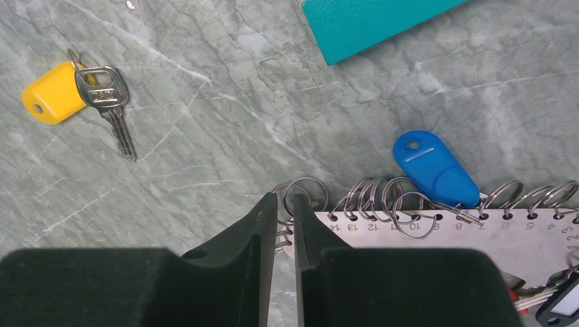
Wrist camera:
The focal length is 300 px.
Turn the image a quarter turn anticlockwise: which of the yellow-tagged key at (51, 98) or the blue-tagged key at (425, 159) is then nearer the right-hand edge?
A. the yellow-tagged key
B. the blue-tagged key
B
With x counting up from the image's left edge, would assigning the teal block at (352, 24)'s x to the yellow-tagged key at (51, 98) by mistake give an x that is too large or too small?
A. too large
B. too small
A
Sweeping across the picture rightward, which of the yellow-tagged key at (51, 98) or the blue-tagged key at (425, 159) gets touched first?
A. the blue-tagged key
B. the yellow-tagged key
B
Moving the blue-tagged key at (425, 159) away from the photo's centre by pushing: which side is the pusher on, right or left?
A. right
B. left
B
